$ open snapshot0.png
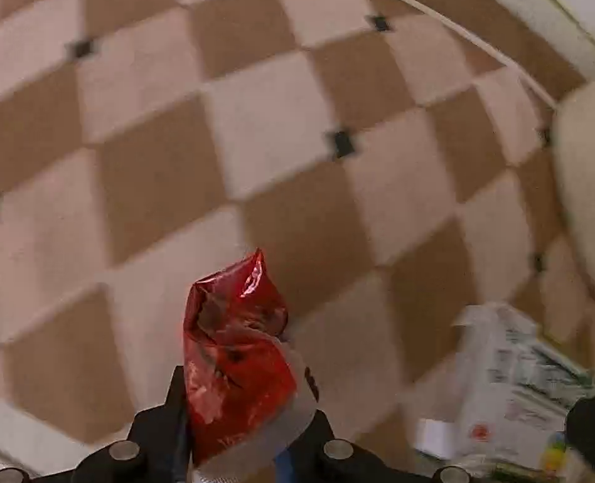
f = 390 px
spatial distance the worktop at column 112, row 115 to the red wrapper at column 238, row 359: 117mm
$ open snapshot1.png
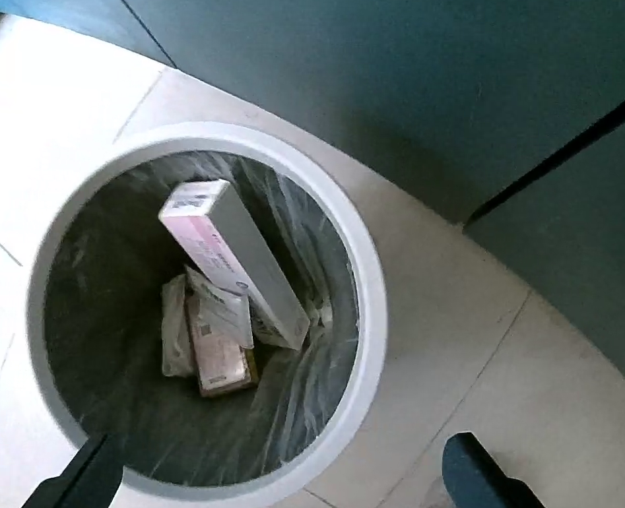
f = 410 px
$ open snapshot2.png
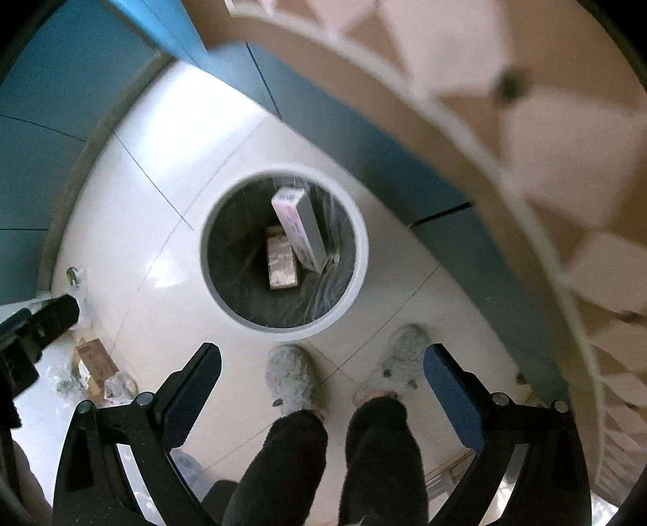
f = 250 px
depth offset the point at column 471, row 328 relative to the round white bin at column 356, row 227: 256mm
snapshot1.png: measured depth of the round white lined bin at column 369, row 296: 201mm
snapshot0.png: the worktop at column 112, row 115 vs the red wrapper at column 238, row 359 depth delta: 54mm
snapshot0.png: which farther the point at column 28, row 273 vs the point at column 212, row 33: the point at column 212, row 33
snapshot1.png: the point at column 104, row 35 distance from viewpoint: 407mm
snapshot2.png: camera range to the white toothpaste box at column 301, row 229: 387mm
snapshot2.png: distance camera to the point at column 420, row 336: 554mm
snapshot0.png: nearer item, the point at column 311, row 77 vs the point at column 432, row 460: the point at column 432, row 460
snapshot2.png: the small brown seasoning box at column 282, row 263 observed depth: 478mm
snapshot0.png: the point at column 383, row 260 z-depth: 159mm
